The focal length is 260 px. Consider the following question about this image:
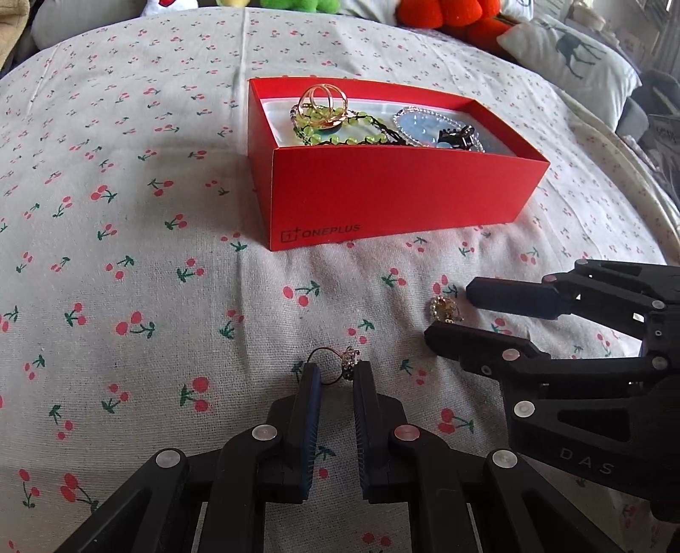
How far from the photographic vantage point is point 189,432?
0.305 feet

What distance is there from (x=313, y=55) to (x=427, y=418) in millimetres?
387

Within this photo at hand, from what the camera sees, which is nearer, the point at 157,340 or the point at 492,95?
the point at 157,340

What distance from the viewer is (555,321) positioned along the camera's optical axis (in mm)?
158

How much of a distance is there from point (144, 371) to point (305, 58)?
364 mm

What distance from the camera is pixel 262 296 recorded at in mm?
132

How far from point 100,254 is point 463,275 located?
19.3cm

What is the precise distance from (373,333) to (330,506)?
0.075 metres

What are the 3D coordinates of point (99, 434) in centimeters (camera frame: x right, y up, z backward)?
(-9.1, -5.7, -8.1)

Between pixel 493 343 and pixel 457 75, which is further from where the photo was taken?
pixel 457 75

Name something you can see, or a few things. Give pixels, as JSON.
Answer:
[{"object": "gold jewelled ring", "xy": [444, 308]}, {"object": "green bead bracelet", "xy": [340, 127]}]

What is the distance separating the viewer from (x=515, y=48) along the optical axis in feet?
1.788

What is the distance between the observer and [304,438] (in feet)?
0.245

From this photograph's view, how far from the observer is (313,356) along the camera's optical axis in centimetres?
12.2

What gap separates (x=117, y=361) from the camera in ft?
0.326

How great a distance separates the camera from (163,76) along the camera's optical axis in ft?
0.756

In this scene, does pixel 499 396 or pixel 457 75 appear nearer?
pixel 499 396

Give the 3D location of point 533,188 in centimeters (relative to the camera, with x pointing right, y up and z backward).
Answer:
(13.5, 6.8, -17.9)
